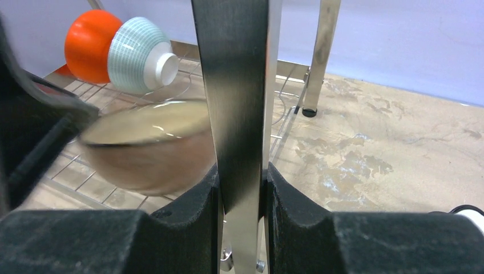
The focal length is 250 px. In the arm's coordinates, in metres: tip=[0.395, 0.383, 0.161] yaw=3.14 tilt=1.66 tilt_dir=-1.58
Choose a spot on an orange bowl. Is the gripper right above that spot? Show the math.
Orange bowl: at (93, 29)
Spot straight below the gripper: (253, 255)
Error right in the picture ≈ -0.206 m
Error up in the picture ≈ 0.245 m
Picture right, in the arm's axes = (cos(yaw), sin(yaw)) = (cos(3.14), sin(3.14)) = (-1.000, 0.002)
Picture up, in the arm's axes = (-sin(yaw), cos(yaw)) = (-0.002, -1.000)
Move = error right * picture right + error up * picture up = -0.206 * (-1.000, 0.002) + 0.245 * (-0.002, -1.000) = (0.206, -0.245) m
Goal = tip + move = (0.395, 0.383) + (0.206, -0.245) = (0.601, 0.138) m
Length of the move = sqrt(0.206^2 + (-0.245)^2) = 0.320 m
Lined up (within 0.02 m)? 0.320 >= 0.02, so no
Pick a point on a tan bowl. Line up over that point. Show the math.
Tan bowl: at (153, 166)
Spot straight below the gripper: (253, 255)
Error right in the picture ≈ -0.072 m
Error up in the picture ≈ 0.025 m
Picture right, in the arm's axes = (cos(yaw), sin(yaw)) = (cos(3.14), sin(3.14)) = (-1.000, 0.002)
Picture up, in the arm's axes = (-sin(yaw), cos(yaw)) = (-0.002, -1.000)
Move = error right * picture right + error up * picture up = -0.072 * (-1.000, 0.002) + 0.025 * (-0.002, -1.000) = (0.072, -0.025) m
Goal = tip + move = (0.395, 0.383) + (0.072, -0.025) = (0.467, 0.358) m
Length of the move = sqrt(0.072^2 + (-0.025)^2) = 0.076 m
Lined up before the move (within 0.02 m)? 0.076 >= 0.02, so no
